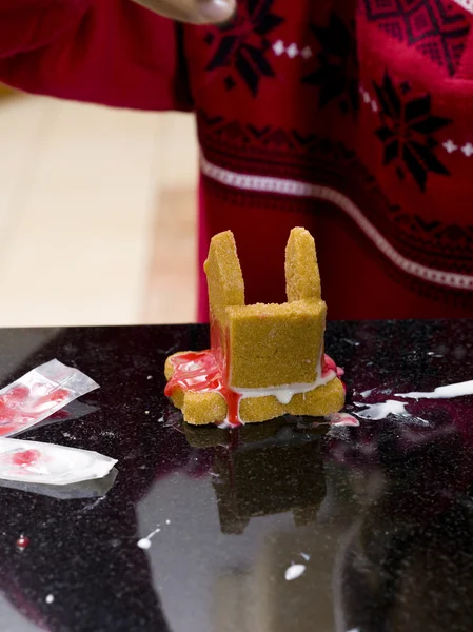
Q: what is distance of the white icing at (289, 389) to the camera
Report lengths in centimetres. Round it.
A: About 68cm.
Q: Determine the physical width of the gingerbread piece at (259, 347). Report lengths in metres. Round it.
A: About 0.07m.
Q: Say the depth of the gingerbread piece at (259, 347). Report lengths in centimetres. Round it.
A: About 67cm.
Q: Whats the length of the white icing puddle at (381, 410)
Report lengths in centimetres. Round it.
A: About 3cm.
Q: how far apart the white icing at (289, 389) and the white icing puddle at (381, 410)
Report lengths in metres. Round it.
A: About 0.05m.
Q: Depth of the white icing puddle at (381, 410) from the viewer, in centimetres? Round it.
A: About 69cm.
